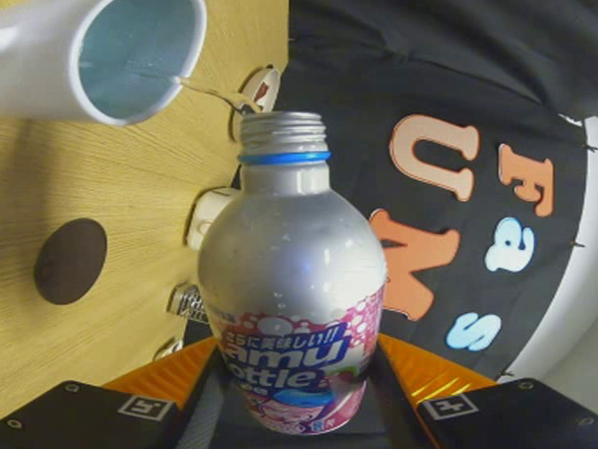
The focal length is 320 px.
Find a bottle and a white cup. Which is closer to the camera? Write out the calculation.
Bottle: pixel (293, 266), depth ≈ 8.5 cm
White cup: pixel (61, 46), depth ≈ 6.3 cm
Comparison: 6.3 < 8.5
Answer: white cup
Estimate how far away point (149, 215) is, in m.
0.413
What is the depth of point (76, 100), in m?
0.082
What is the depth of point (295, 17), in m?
0.649
